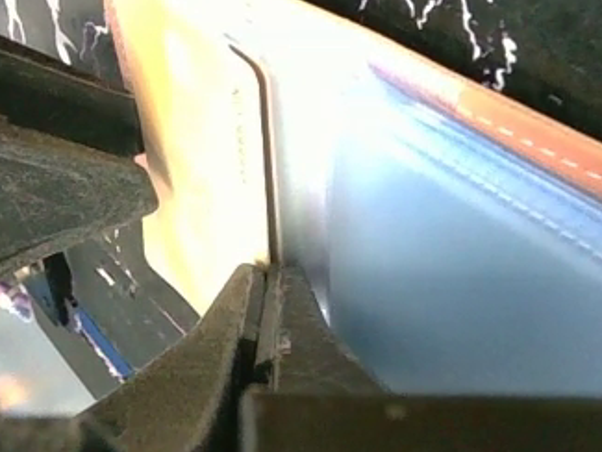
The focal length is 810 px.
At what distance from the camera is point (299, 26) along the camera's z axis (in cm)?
12.4

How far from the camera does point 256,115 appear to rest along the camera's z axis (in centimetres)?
13.9

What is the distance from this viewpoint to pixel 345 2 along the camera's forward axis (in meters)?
0.120

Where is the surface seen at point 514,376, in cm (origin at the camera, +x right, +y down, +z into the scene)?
(3.0, 2.2, 11.6)

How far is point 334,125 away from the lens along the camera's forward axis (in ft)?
0.413

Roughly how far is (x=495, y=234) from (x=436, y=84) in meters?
0.022

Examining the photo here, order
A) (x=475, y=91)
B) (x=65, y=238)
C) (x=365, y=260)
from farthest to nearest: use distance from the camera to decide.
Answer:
(x=65, y=238) > (x=365, y=260) > (x=475, y=91)

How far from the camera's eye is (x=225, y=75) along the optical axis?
0.144 metres

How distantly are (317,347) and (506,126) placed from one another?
0.037 meters

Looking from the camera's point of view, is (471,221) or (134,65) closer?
(471,221)

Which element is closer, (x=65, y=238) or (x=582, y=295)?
(x=582, y=295)

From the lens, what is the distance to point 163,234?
19.7cm

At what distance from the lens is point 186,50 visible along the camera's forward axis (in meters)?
0.153

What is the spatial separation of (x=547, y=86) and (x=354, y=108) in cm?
3.2

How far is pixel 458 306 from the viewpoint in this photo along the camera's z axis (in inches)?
4.70

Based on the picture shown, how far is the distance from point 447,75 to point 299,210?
0.045m

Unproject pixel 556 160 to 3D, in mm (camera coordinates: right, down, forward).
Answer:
(31, -8, 97)

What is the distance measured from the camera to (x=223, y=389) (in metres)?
0.086

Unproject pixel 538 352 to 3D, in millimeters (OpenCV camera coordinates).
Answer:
(32, 17, 110)

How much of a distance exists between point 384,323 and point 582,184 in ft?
0.160

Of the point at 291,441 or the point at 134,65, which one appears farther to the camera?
the point at 134,65

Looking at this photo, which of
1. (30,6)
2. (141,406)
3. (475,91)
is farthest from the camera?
(30,6)
